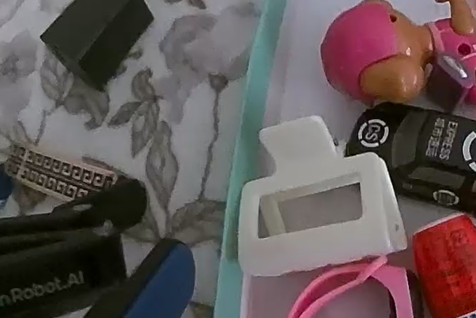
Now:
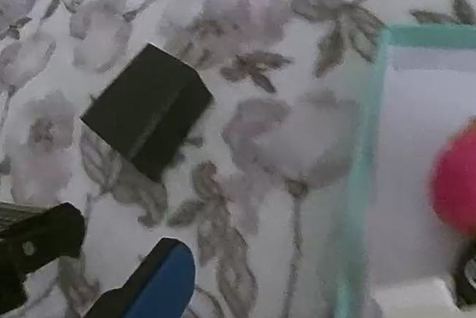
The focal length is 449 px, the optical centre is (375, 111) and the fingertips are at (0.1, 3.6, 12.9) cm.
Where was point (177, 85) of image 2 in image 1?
[121, 1]
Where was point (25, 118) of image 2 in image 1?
out of view
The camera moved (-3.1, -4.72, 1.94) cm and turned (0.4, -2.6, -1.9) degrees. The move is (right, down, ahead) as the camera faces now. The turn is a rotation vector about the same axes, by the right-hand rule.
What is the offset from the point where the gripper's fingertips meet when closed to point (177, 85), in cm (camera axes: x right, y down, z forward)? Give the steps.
Same point in image 1: (121, 1)
Lens distortion: too large to triangulate
Estimated depth ≈ 18.2 cm
Right of the camera ≈ -8.7 cm
Down from the camera ≈ -1.1 cm
Offset = (right, down, depth) - fingertips = (-8.7, -1.1, 18.2) - (0.1, 3.6, 12.9) = (-8.8, -4.7, 5.3) cm
Between the fingers? no
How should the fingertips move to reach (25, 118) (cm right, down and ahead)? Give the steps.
Same point in image 1: out of view, so can't triangulate
Estimated depth ≈ 21.3 cm
Right of the camera ≈ -21.5 cm
Down from the camera ≈ 0.4 cm
Offset = (right, down, depth) - fingertips = (-21.5, 0.4, 21.3) - (0.1, 3.6, 12.9) = (-21.6, -3.2, 8.4) cm
Between the fingers? no
